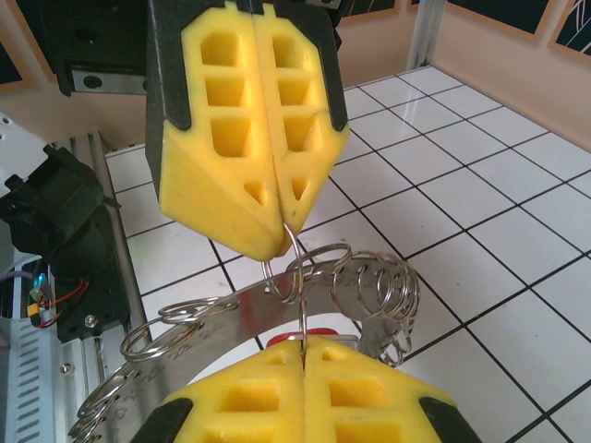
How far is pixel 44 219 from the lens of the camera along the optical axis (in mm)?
334

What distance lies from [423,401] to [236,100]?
3.23 inches

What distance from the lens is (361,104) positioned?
27.63 inches

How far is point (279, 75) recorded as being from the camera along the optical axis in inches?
3.90

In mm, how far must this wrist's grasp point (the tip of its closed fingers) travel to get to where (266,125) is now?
61

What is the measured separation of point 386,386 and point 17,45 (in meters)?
0.68

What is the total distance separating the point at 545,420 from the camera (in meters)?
0.32

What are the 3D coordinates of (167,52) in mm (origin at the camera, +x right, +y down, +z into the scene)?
(-31, -42, 87)

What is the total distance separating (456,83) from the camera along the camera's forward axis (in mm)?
756

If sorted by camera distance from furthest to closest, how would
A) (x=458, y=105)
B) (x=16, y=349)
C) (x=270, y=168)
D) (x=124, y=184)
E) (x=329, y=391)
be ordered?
1. (x=458, y=105)
2. (x=124, y=184)
3. (x=16, y=349)
4. (x=270, y=168)
5. (x=329, y=391)

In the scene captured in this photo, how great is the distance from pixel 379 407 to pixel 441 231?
1.464ft

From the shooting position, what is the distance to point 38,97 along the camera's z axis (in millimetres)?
579

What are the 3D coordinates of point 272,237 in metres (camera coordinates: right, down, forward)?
(-0.006, 0.003, 0.092)

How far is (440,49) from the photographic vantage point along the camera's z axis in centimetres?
82.7

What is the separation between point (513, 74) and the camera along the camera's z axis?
69.4 centimetres

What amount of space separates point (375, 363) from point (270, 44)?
0.09 meters

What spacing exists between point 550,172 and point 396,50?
17.86 inches

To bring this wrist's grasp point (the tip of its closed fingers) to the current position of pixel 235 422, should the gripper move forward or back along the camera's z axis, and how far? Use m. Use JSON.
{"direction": "back", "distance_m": 0.035}

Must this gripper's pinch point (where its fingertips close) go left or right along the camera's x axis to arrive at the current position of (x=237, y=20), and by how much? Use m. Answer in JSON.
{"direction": "left", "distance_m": 0.017}

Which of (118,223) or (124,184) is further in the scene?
(124,184)

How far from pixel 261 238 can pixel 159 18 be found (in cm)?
6.0

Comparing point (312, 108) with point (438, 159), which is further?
point (438, 159)

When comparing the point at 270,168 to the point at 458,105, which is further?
the point at 458,105

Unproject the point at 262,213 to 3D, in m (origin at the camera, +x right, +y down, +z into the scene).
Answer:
(-0.008, -0.003, 0.090)

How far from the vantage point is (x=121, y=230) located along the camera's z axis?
0.49 m

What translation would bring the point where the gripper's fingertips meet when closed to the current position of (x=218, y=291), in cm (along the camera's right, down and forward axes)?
(-9.1, 4.1, 32.7)

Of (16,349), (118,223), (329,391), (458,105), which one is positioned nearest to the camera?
(329,391)
